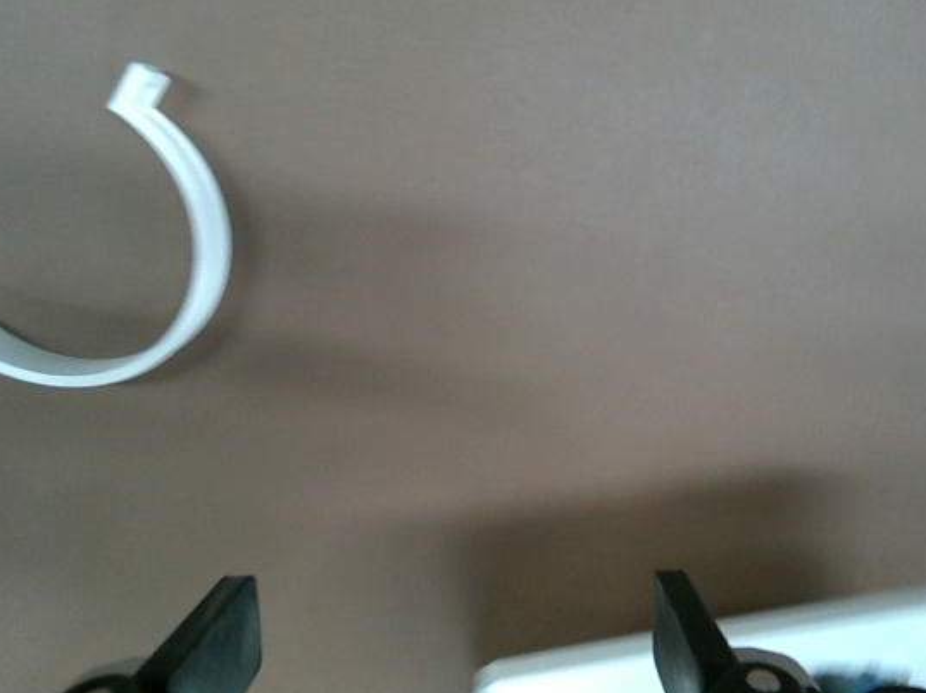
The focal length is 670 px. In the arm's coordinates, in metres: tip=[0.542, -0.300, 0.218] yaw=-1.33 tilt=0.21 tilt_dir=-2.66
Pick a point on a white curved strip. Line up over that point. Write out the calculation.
White curved strip: at (211, 254)
Going straight down, the gripper lands at: (462, 334)
Gap right in the image ≈ -0.129 m
Gap up in the image ≈ 0.051 m
Image right, in the arm's axes = (cos(yaw), sin(yaw)) = (cos(-1.33), sin(-1.33)) = (0.238, -0.971)
Image up, in the arm's axes = (-sin(yaw), cos(yaw)) = (0.971, 0.238)
Move = gap right * image right + gap up * image up = -0.129 * (0.238, -0.971) + 0.051 * (0.971, 0.238) = (0.019, 0.137) m
Goal = tip + move = (0.542, -0.300) + (0.019, 0.137) = (0.561, -0.163) m
Distance to move = sqrt(0.019^2 + 0.137^2) = 0.138 m
Lined up before moving (within 0.02 m)? 0.138 >= 0.02, so no
